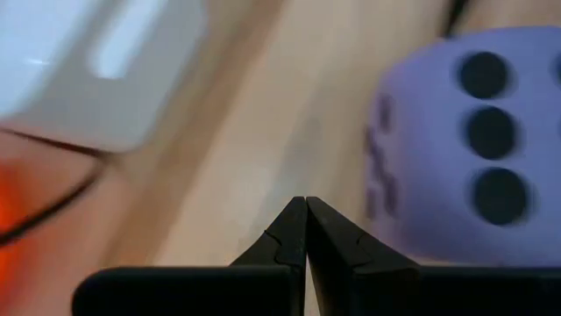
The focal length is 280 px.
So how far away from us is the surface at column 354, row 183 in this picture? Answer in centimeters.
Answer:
Around 16.4 centimeters.
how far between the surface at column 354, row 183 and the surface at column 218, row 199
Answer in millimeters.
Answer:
roughly 81 millimeters
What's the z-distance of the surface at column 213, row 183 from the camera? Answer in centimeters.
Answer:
17.4 centimeters or so.
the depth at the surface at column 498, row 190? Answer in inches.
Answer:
It's 3.0 inches away.
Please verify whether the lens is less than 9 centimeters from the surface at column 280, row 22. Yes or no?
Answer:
No
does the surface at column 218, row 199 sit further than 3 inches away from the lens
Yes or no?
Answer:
Yes
